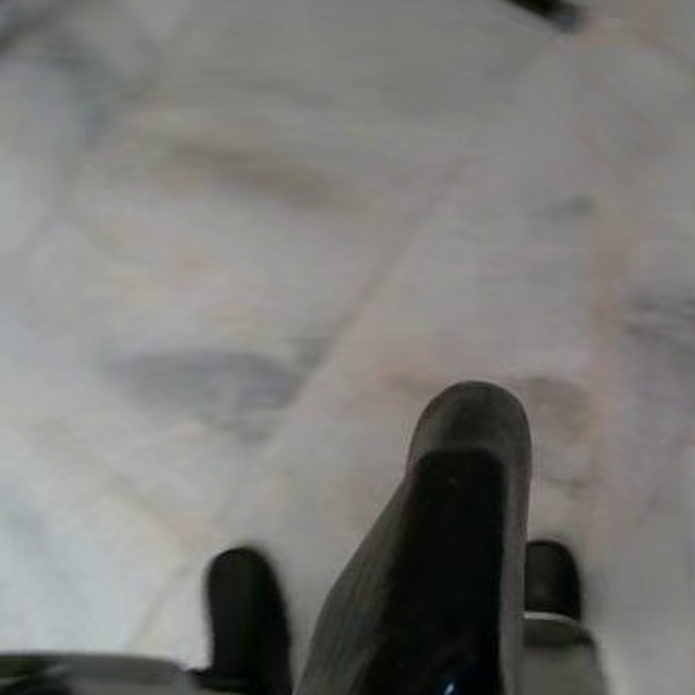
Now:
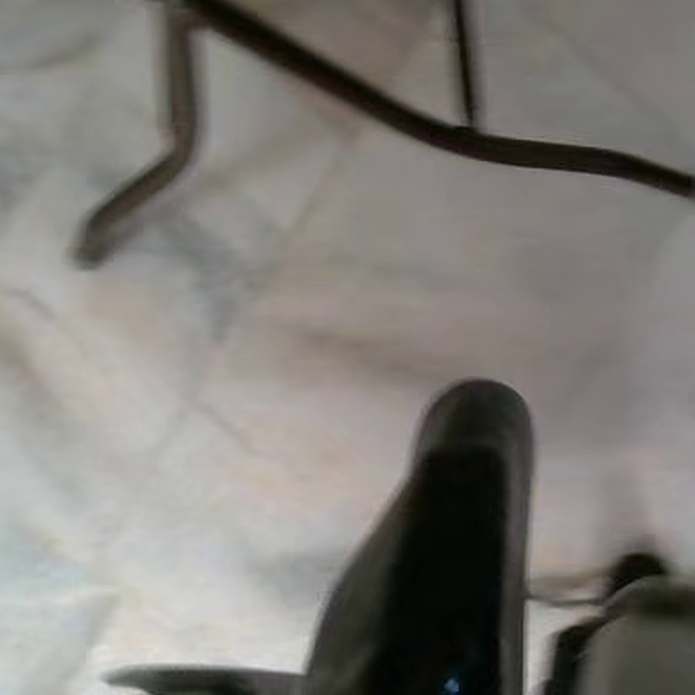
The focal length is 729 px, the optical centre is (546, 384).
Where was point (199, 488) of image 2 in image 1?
[63, 289]
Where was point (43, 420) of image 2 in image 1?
out of view
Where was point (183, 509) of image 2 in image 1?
[46, 309]
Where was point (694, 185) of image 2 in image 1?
[553, 8]
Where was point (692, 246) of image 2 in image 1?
[551, 70]
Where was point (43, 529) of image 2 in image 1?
out of view
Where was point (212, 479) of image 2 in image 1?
[76, 281]
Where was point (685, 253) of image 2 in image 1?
[543, 77]
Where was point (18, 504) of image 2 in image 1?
out of view
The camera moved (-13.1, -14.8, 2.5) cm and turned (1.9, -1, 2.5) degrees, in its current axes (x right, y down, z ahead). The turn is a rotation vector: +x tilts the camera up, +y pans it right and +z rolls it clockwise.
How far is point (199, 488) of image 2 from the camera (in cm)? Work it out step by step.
Match in image 1: (63, 289)
Lens distortion: small
With the camera's turn undone = (63, 289) rotated by (-1.9, 1, -2.5) degrees = (80, 335)
Disparity in y = 335 − 488 = -153 px
Pixels from centre = 335 − 384 = -49 px
Depth = (focal length × move down − pixels from centre × move ahead) ÷ disparity = (729 × (-14.8) − (-49) × 2.5) ÷ (-153) = (-10789.2 − (-122.5)) ÷ (-153) = -10666.7 ÷ (-153) = 69.7 cm
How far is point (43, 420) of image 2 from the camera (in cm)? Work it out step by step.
Match in image 1: out of view, so can't triangulate
Estimated depth ≈ 72.3 cm
